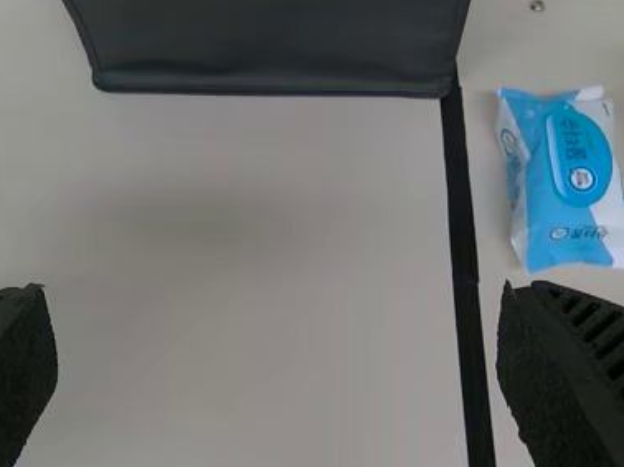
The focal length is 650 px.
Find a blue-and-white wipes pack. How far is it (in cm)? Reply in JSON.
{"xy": [576, 215], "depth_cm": 44.2}
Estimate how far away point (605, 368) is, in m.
0.088
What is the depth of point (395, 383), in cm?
43.8
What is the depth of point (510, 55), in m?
0.560
